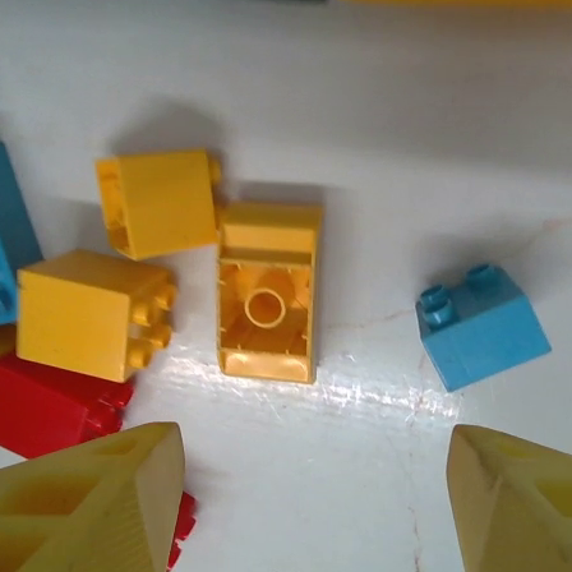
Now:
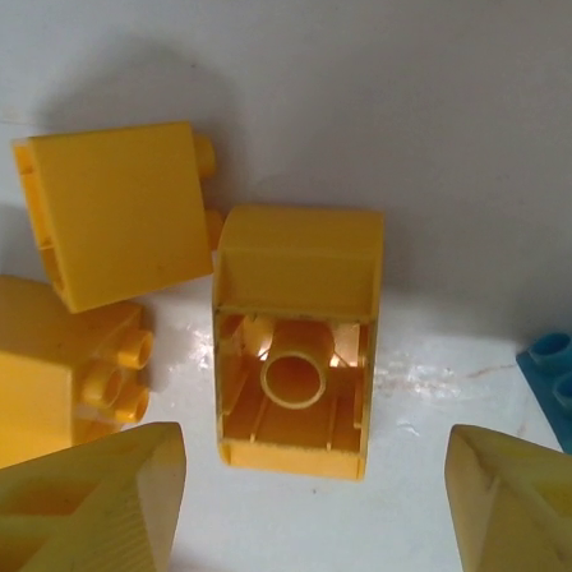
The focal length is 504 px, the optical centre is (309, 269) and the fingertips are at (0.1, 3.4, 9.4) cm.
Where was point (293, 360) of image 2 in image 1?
[265, 296]
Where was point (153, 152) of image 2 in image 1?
[183, 167]
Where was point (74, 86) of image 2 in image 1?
[132, 127]
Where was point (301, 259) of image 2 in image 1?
[270, 230]
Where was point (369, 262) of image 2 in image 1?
[312, 232]
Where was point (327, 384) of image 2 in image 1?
[288, 315]
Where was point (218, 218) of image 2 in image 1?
[221, 209]
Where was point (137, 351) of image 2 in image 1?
[166, 297]
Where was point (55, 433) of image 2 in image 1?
[116, 338]
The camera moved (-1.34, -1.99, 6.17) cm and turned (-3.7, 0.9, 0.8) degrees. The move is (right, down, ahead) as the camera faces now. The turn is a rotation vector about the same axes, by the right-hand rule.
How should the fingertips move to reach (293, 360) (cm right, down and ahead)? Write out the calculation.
Match in image 1: (265, 296)
Lens distortion: small
With the camera's turn undone = (265, 296) rotated by (3.7, -0.9, -0.8) degrees = (257, 264)
Disparity in y = 264 - 360 = -96 px
Pixels from centre = 264 - 269 = -5 px
Depth = (focal length × move down - pixels from centre × move ahead) / disparity = (504 × (-1.99) - (-5) × 6.17) / (-96) = (-1002.96 - (-30.85)) / (-96) = -972.11 / (-96) = 10.1 cm
Right of the camera = (x - centre x) × depth / focal length = (293 - 309) × 10.1 / 504 = -0.3 cm
Down from the camera = (y - centre y) × depth / focal length = (360 - 269) × 10.1 / 504 = 1.8 cm
Offset = (right, down, depth) - fingertips = (-0.3, 1.8, 10.1) - (0.1, 3.4, 9.4) = (-0.4, -1.6, 0.7) cm
Is that point where the fingertips would close? maybe
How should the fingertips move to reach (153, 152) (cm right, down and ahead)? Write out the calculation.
Match in image 1: (183, 167)
Lens distortion: small, but the point shifts too little to triangulate reliably
Depth ≈ 9.3 cm
Right of the camera = (x - centre x) × depth / focal length = (153 - 309) × 9.3 / 504 = -2.9 cm
Down from the camera = (y - centre y) × depth / focal length = (152 - 269) × 9.3 / 504 = -2.2 cm
Offset = (right, down, depth) - fingertips = (-2.9, -2.2, 9.3) - (0.1, 3.4, 9.4) = (-3.0, -5.6, -0.1) cm
Is that point where the fingertips would close? no
